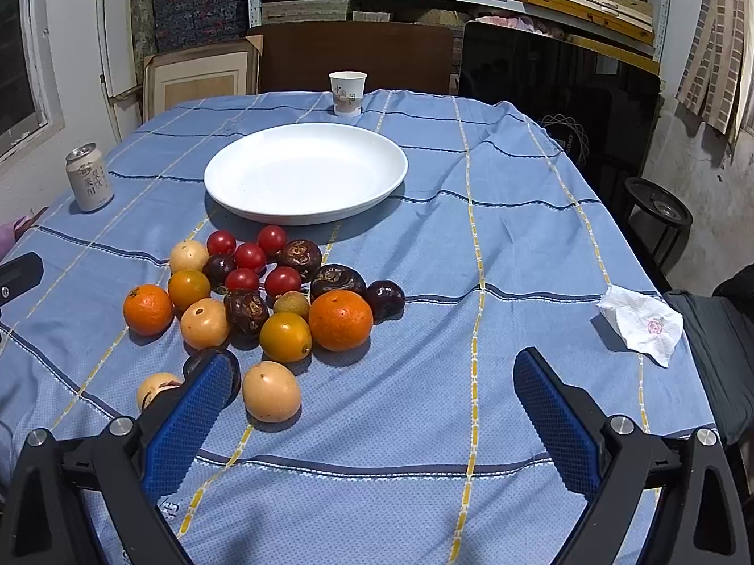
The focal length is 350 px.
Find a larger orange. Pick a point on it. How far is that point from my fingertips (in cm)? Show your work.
Where the fingertips would meet: at (377, 350), depth ≈ 12.9 cm
Larger orange: at (339, 316), depth ≈ 24.2 cm
Ahead = object depth − fingertip depth = 24.2 − 12.9 = 11.3 cm
Right of the fingertips ≈ -2.6 cm
Down from the fingertips ≈ 0.7 cm
Straight-line distance = √(ahead² + right² + down²) = √(11.3² + (-2.6)² + 0.7²) = 11.6 cm
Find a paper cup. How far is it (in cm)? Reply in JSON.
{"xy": [348, 85], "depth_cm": 61.4}
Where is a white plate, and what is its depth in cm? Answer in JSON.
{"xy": [307, 172], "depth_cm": 46.2}
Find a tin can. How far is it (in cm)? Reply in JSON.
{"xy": [86, 172], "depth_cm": 36.1}
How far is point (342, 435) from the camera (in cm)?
20.3
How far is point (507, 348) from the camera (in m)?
0.26
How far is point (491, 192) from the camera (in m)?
0.45
